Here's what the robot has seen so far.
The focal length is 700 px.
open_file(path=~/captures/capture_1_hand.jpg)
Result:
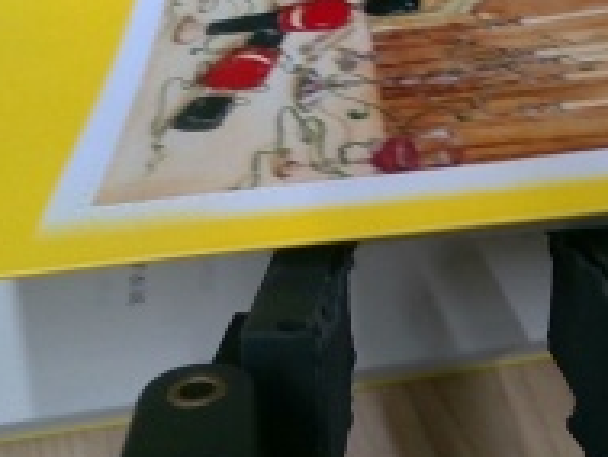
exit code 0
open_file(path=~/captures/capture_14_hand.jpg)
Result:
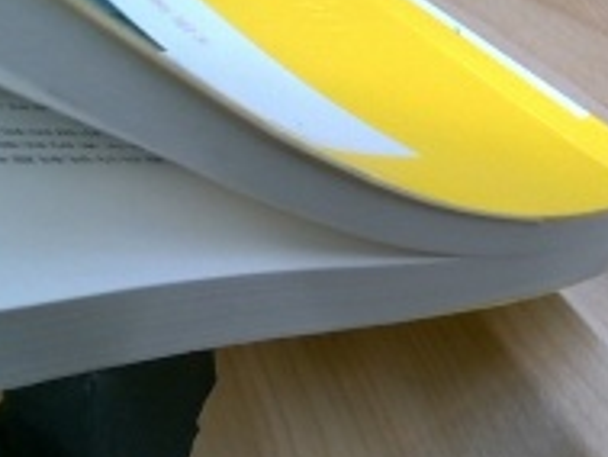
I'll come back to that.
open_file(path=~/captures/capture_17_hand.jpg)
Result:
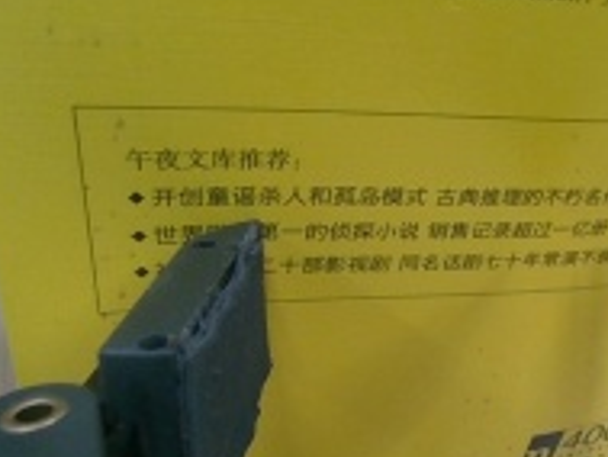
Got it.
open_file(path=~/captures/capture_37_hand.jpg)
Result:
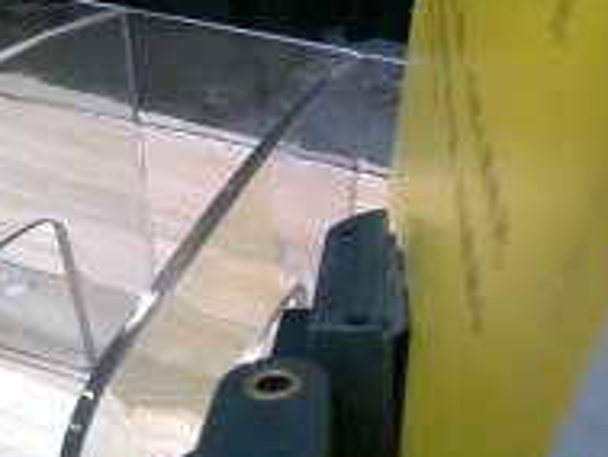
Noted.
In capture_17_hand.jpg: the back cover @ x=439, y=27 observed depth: 9.3 centimeters.
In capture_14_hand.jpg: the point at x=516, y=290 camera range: 7.9 centimeters.
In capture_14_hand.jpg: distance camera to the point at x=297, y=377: 12.5 centimeters.
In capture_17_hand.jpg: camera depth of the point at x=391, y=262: 11.6 centimeters.
